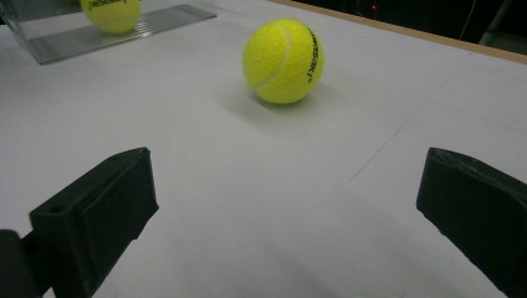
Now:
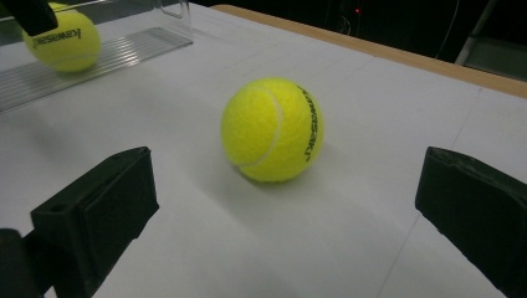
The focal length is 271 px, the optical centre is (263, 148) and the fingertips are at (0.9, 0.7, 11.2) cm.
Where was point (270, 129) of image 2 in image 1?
[281, 51]
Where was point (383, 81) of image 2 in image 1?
[382, 45]
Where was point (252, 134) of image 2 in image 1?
[267, 55]
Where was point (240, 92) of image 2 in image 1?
[259, 27]
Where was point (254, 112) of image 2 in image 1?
[269, 39]
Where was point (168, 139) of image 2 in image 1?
[197, 80]
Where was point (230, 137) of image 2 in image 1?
[250, 60]
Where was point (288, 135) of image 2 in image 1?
[295, 57]
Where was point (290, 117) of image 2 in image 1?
[296, 43]
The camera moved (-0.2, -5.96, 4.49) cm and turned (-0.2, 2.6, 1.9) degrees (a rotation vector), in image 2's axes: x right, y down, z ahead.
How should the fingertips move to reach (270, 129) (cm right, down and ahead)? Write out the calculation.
Same point in image 1: (281, 51)
Lens distortion: small
With the camera's turn undone = (281, 51) rotated by (0.2, -2.6, -1.9) degrees = (265, 50)
Disparity in y = 50 - 129 = -79 px
Pixels from centre = 50 - 148 = -98 px
Depth = (focal length * move down - pixels from centre * move ahead) / disparity = (271 * (-5.96) - (-98) * 4.49) / (-79) = (-1615.16 - (-440.02)) / (-79) = -1175.14 / (-79) = 14.9 cm
Right of the camera = (x - centre x) * depth / focal length = (270 - 263) * 14.9 / 271 = 0.4 cm
Down from the camera = (y - centre y) * depth / focal length = (129 - 148) * 14.9 / 271 = -1.0 cm
From the fingertips = (right, down, depth) - fingertips = (0.4, -1.0, 14.9) - (0.9, 0.7, 11.2) = (-0.5, -1.7, 3.7) cm
If I closed now, would that point be between the fingertips? no
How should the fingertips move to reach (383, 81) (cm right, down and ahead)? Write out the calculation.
Same point in image 1: (382, 45)
Lens distortion: small
With the camera's turn undone = (382, 45) rotated by (0.2, -2.6, -1.9) degrees = (364, 42)
Disparity in y = 42 - 81 = -39 px
Pixels from centre = 42 - 148 = -106 px
Depth = (focal length * move down - pixels from centre * move ahead) / disparity = (271 * (-5.96) - (-106) * 4.49) / (-39) = (-1615.16 - (-475.94)) / (-39) = -1139.22 / (-39) = 29.2 cm
Right of the camera ~ 13.1 cm
Down from the camera ~ -7.3 cm
From the fingertips = (right, down, depth) - fingertips = (13.1, -7.3, 29.2) - (0.9, 0.7, 11.2) = (12.2, -8.0, 18.0) cm
If I closed now, would that point be between the fingertips? no
